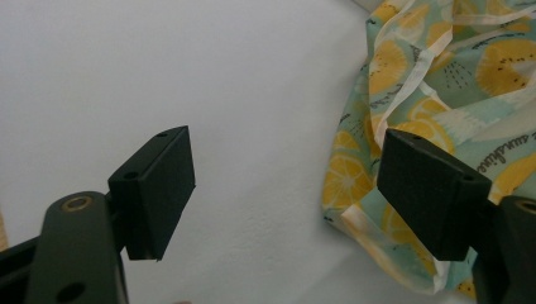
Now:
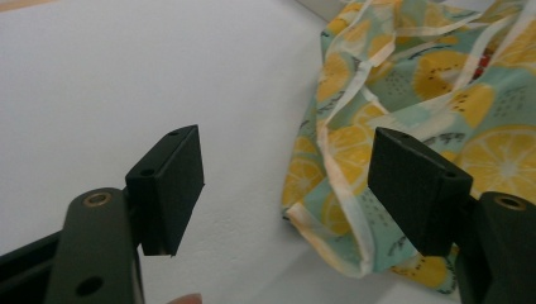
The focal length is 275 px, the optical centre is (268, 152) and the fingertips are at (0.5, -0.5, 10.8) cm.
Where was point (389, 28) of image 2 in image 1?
[449, 14]
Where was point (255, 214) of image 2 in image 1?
[293, 212]
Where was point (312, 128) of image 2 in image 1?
[355, 123]
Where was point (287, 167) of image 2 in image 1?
[327, 164]
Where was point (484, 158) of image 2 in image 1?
out of view
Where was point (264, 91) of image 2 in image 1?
[301, 82]
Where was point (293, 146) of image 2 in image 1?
[334, 141]
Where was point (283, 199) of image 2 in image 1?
[324, 198]
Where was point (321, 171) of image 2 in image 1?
[365, 169]
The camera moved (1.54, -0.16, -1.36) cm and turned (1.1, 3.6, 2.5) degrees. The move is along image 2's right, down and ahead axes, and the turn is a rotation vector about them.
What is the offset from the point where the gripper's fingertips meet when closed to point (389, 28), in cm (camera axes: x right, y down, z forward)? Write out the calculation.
In image 1: (449, 14)
Lens distortion: small
Corrected for the turn = (449, 14) rotated by (-1.1, -3.6, -2.5) degrees = (418, 18)
Parallax in x = 418 - 389 = 29 px
Pixels from centre = 418 - 268 = 150 px
Depth = (focal length * move right - pixels from centre * move ahead) / parallax = (275 * 1.54 - 150 * (-1.36)) / 29 = (423.5 - (-204)) / 29 = 627.5 / 29 = 21.6 cm
Right of the camera: about 9.7 cm
Down from the camera: about -9.8 cm
From the fingertips = (right, down, depth) - fingertips = (9.7, -9.8, 21.6) - (0.5, -0.5, 10.8) = (9.2, -9.3, 10.8) cm
If I closed now, would that point be between the fingertips? no
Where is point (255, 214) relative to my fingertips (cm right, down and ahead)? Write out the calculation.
In image 1: (293, 212)
Lens distortion: small
Corrected for the turn = (293, 212) rotated by (-1.1, -3.6, -2.5) degrees = (278, 217)
Parallax in x = 278 - 255 = 23 px
Pixels from centre = 278 - 268 = 10 px
Depth = (focal length * move right - pixels from centre * move ahead) / parallax = (275 * 1.54 - 10 * (-1.36)) / 23 = (423.5 - (-13.6)) / 23 = 437.1 / 23 = 19.0 cm
Right of the camera = (x - centre x) * depth / focal length = (255 - 268) * 19.0 / 275 = -0.9 cm
Down from the camera = (y - centre y) * depth / focal length = (214 - 152) * 19.0 / 275 = 4.3 cm
From the fingertips = (right, down, depth) - fingertips = (-0.9, 4.3, 19.0) - (0.5, -0.5, 10.8) = (-1.4, 4.8, 8.2) cm
If I closed now, would that point be between the fingertips? no
